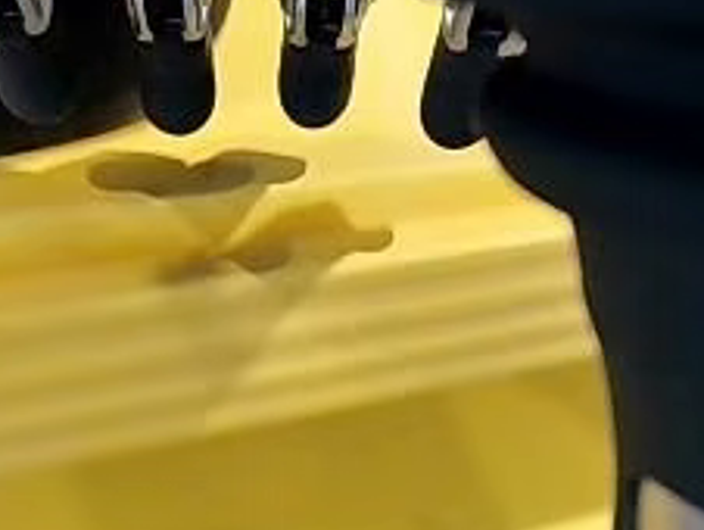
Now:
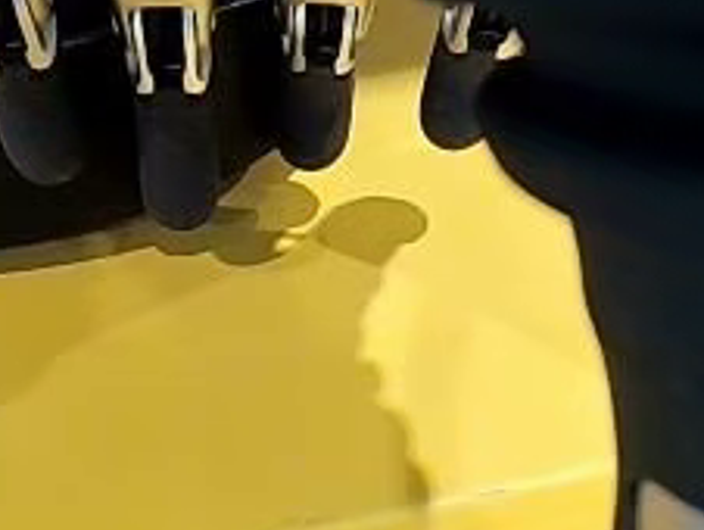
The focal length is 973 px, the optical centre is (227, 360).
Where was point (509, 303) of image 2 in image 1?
hidden
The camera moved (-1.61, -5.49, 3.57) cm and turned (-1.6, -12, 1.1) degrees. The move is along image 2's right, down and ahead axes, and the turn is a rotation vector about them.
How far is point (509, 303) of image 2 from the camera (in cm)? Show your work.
In image 1: hidden, so can't triangulate
Estimated depth ≈ 16.4 cm
